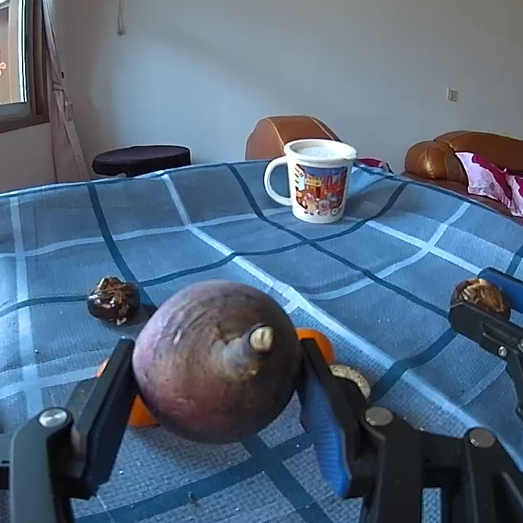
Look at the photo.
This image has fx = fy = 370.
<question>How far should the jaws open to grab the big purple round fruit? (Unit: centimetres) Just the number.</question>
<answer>4.7</answer>
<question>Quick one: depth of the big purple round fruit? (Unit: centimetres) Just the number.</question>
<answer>8.8</answer>
